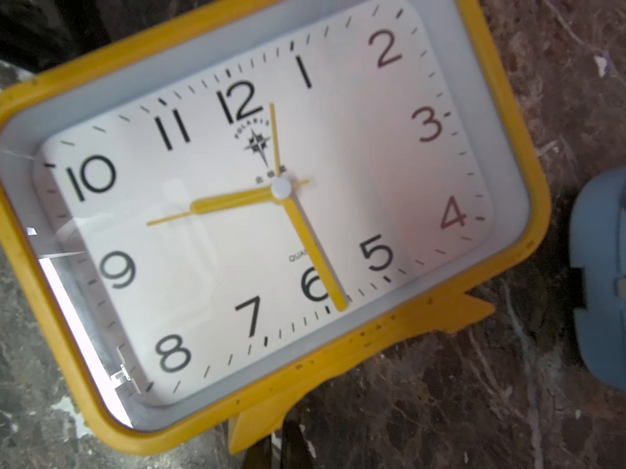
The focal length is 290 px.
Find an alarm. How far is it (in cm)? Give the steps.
Pixel: (255, 189)
Opposite edges: (33, 310), (512, 94)
Apparent span = √((512 − 33)² + (310 − 94)²) = 525 px
Physical span ≈ 14.9 cm
Distance = focal length × physical span ÷ apparent span = 290 × 14.9 ÷ 525 = 8.2 cm
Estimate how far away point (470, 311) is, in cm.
8.5
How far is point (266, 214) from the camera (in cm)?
9.1
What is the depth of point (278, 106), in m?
0.092
